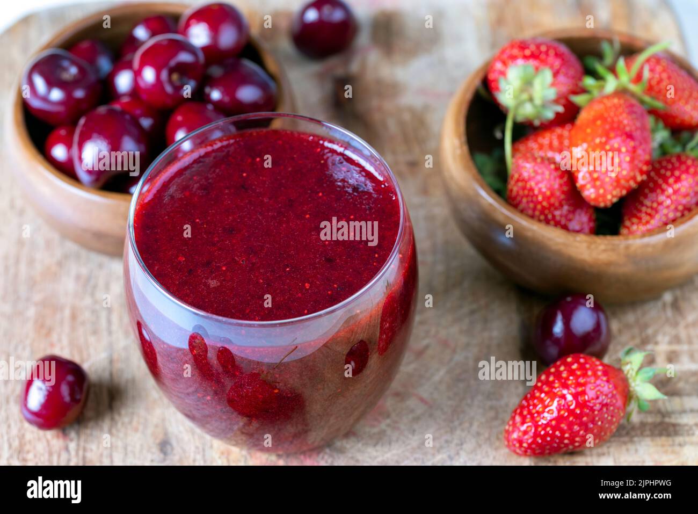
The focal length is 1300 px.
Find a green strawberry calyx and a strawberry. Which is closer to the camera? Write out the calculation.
Green strawberry calyx: at (525, 99), depth ≈ 44.2 cm
Strawberry: at (579, 404), depth ≈ 39.1 cm
Depths: 39.1 < 44.2
Answer: strawberry
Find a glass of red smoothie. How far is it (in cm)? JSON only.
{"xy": [272, 278], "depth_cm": 35.4}
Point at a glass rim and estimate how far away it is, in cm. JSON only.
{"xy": [271, 321], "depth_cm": 34.1}
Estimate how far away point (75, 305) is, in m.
0.440
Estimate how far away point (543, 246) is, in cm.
41.6
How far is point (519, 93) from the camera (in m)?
0.440
